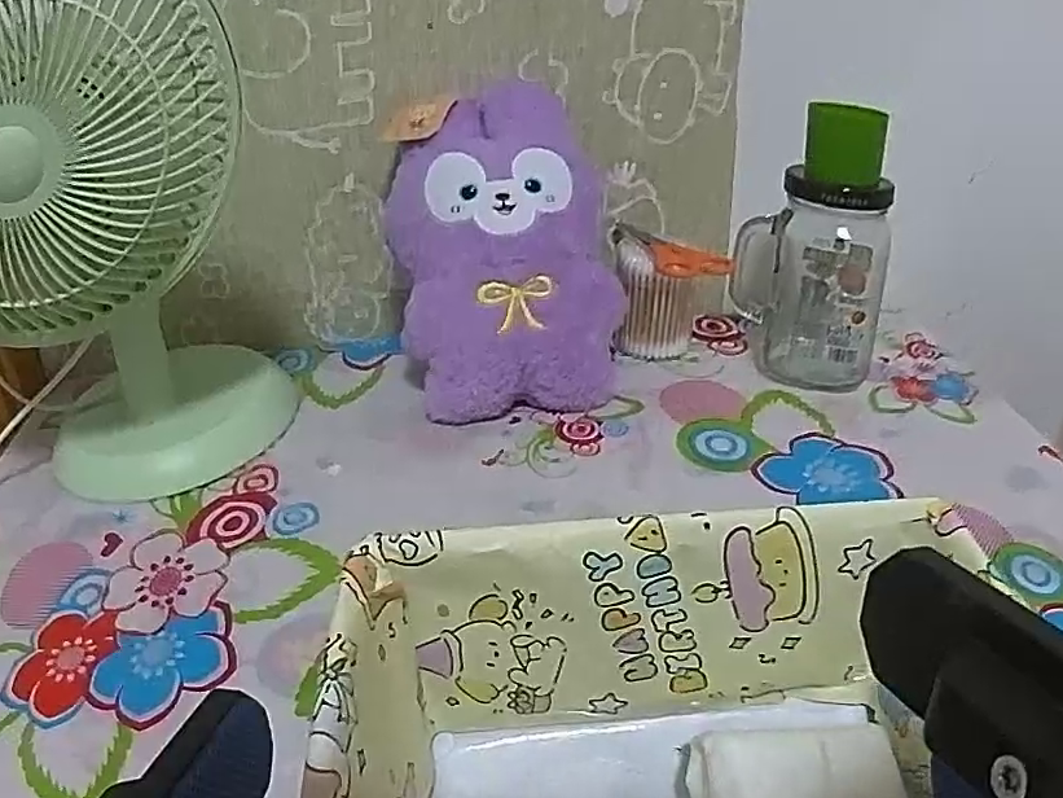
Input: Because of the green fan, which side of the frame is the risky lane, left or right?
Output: Left.
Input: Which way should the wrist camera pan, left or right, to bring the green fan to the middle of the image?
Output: Left.
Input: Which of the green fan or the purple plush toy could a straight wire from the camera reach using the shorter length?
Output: The green fan.
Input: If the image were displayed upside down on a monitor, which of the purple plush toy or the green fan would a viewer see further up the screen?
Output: The purple plush toy.
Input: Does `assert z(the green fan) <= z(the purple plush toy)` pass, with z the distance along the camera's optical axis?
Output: Yes.
